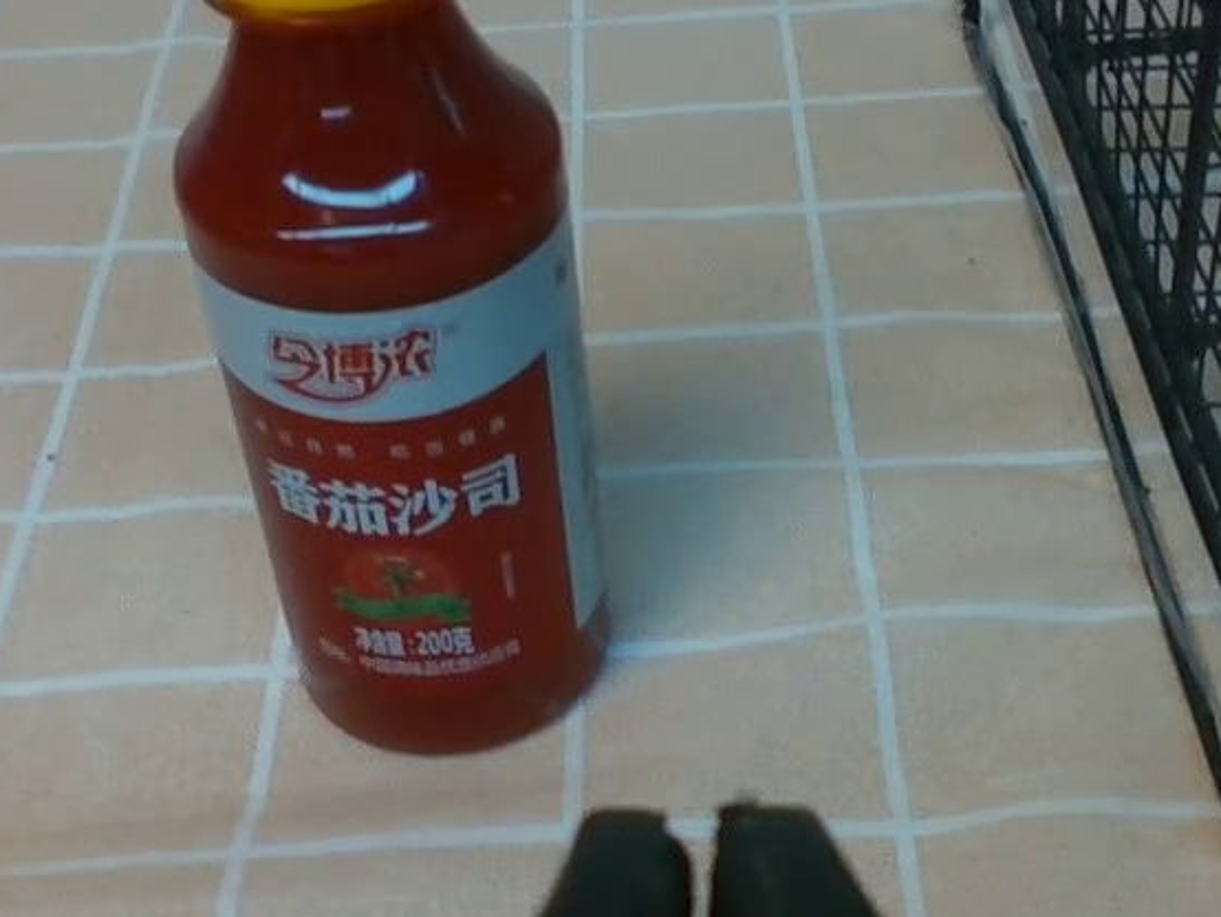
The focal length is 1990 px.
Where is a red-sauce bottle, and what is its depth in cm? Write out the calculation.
Position in the image: (395, 305)
Opposite edges: (180, 214), (564, 176)
Size in the image = √((564 - 180)² + (214 - 176)²) = 386 px
Real size ≈ 5.0 cm
Distance from the camera = focal length · real size / size in the image = 1990 · 5.0 / 386 = 25.8 cm
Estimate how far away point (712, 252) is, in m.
0.407
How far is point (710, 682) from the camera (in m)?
0.318
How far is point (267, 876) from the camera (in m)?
0.294
